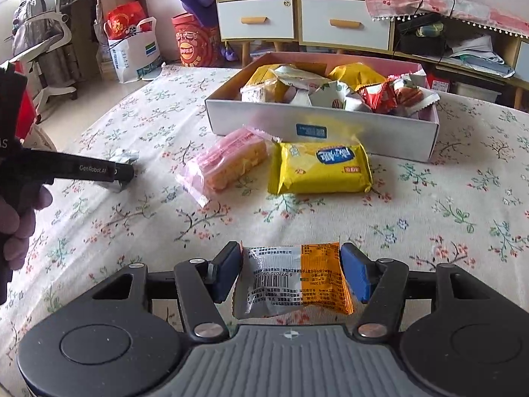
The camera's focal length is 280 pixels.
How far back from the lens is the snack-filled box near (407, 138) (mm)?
The camera is 253 mm from the snack-filled box near (407, 138).

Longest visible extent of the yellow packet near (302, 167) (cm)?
Best guess, 8.6 cm.

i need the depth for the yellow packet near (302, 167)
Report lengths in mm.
Roughly 232 mm.

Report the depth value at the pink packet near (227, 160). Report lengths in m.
Maybe 0.248 m.

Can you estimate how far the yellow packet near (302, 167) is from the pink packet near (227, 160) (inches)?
That's roughly 2.7 in.

